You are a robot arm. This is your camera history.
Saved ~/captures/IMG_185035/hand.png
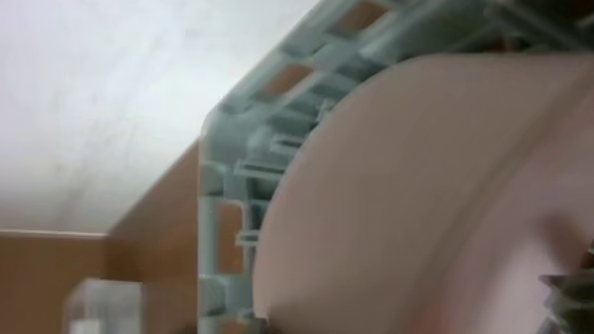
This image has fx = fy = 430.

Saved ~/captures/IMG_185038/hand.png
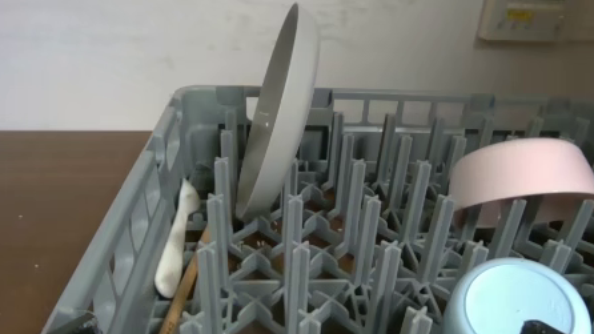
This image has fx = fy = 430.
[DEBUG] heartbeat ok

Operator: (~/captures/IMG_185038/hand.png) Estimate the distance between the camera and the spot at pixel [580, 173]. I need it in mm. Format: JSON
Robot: {"estimate_mm": 301}
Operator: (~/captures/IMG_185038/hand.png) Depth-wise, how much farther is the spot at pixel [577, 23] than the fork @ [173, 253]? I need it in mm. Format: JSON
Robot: {"estimate_mm": 263}
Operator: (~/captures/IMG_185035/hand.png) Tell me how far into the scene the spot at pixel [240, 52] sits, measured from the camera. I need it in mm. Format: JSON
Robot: {"estimate_mm": 492}
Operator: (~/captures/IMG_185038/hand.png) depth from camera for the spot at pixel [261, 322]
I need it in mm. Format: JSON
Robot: {"estimate_mm": 299}
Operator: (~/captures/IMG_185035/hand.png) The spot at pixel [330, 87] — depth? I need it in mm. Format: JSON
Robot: {"estimate_mm": 312}
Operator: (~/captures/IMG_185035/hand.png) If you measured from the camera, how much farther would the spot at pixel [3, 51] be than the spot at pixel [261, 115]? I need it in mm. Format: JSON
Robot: {"estimate_mm": 114}
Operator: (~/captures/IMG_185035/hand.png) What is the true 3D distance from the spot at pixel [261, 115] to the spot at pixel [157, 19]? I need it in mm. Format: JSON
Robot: {"estimate_mm": 174}
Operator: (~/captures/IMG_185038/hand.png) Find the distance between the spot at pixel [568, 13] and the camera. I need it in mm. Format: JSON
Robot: {"estimate_mm": 587}
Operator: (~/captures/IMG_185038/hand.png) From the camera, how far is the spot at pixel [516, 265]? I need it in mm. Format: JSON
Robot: {"estimate_mm": 201}
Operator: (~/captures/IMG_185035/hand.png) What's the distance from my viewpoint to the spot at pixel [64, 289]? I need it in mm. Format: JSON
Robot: {"estimate_mm": 1156}
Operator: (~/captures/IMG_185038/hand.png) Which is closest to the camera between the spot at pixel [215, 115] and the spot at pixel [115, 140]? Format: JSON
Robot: {"estimate": "spot at pixel [215, 115]"}
